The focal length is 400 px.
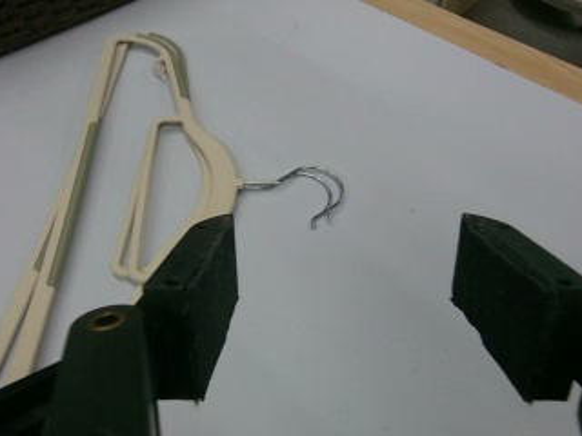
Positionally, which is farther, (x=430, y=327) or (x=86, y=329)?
(x=430, y=327)

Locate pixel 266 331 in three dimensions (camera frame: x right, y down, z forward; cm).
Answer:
(-1.5, 7.0, 24.6)

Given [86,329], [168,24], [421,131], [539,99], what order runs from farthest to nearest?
[168,24]
[539,99]
[421,131]
[86,329]

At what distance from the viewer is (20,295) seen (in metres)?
0.26

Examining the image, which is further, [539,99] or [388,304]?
[539,99]

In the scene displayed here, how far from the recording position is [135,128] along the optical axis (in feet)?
1.15

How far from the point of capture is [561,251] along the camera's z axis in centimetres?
27.3

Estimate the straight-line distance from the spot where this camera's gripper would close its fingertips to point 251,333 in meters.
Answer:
0.15

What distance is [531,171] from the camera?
0.32 meters

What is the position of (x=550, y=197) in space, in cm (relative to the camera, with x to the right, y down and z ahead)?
(20.5, -1.7, 30.0)

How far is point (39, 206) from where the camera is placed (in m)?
0.30

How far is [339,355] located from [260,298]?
6.1cm

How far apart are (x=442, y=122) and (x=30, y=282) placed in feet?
1.12

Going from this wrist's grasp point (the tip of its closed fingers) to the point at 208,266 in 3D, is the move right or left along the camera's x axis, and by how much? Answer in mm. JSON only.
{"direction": "left", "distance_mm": 31}

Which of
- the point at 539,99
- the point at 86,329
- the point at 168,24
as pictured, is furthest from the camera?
the point at 168,24

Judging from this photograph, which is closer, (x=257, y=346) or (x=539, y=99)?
(x=257, y=346)

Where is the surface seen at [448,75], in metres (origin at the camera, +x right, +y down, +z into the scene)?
(0.158, -0.144, 0.388)

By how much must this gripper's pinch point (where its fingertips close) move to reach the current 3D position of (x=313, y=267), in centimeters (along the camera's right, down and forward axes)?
(0.1, 2.8, 15.8)

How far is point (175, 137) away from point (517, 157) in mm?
291

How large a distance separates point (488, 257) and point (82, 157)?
0.32 m

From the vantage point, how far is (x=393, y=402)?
22.0cm

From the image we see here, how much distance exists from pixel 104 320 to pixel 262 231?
0.713 ft

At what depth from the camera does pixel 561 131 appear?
341mm

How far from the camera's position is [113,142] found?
33.9 centimetres

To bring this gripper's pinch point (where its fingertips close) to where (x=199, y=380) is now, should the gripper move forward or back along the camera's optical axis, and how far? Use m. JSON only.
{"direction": "back", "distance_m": 0.038}

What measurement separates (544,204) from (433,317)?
0.454 feet

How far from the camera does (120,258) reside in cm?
27.6
